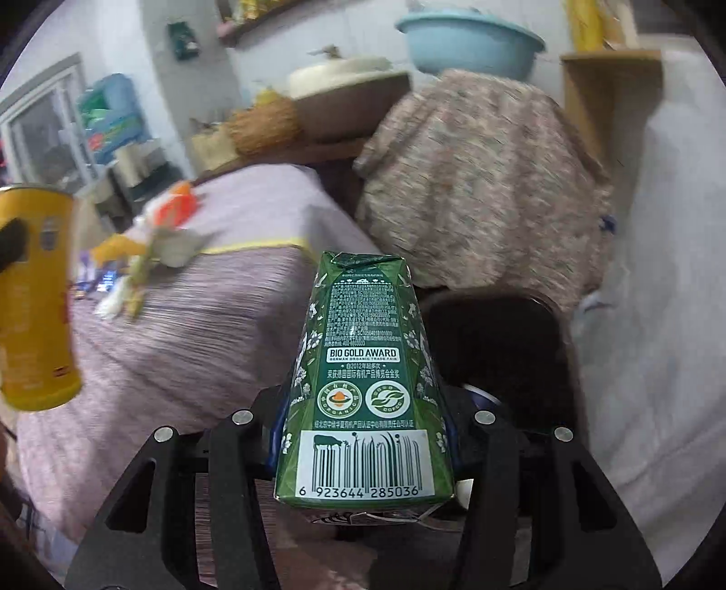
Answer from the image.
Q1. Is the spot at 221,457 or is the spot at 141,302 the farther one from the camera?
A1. The spot at 141,302

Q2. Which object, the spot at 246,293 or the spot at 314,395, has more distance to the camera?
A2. The spot at 246,293

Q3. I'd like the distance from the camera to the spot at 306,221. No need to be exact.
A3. 28 cm

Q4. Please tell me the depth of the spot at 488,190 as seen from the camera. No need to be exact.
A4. 48 cm

